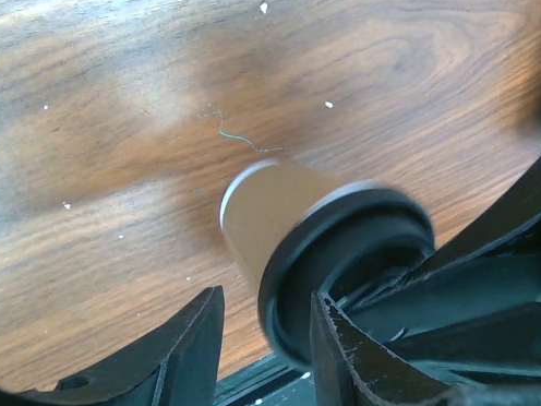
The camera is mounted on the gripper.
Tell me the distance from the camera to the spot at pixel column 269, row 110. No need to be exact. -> That's 0.24 m.
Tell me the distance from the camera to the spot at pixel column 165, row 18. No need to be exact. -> That's 0.20 m.
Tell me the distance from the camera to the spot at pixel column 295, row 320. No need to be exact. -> That's 0.16 m.
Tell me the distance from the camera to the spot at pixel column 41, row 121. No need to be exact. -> That's 0.19 m.
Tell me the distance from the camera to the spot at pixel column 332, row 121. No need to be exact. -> That's 0.26 m.
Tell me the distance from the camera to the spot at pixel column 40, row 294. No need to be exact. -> That's 0.22 m.
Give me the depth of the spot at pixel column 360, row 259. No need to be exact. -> Roughly 0.16 m from the viewpoint.
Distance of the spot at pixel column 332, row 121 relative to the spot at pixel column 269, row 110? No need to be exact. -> 0.04 m or so.
